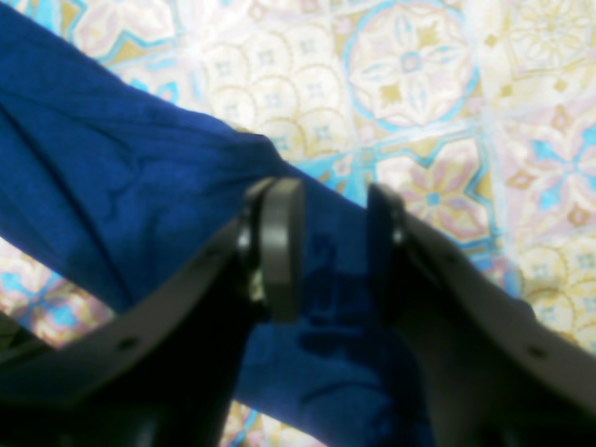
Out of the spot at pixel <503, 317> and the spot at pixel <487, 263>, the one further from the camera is the spot at pixel <487, 263>.
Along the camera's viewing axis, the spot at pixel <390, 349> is twenty-two centimetres out.
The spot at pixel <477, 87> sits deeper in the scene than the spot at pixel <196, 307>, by fourteen centimetres.
